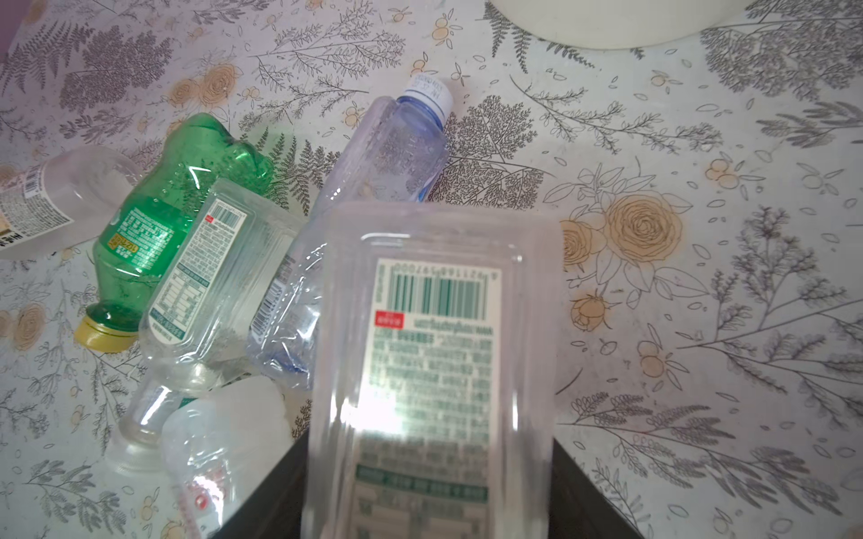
Query: A person faces the camera. To push the green bottle at x=136, y=245 toward the bar code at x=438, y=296, which way should they slide it, their right or left?
Result: left
Query: Suppose a light puff of air blows the green bottle at x=136, y=245 slightly toward the camera's left. Do the green bottle at x=136, y=245 and the bar code end up further apart or closer together?
Result: further apart
Query: Suppose you list the objects from nearest to farthest relative to the camera. Is the bar code listed earlier than the green bottle at x=136, y=245?
Result: yes
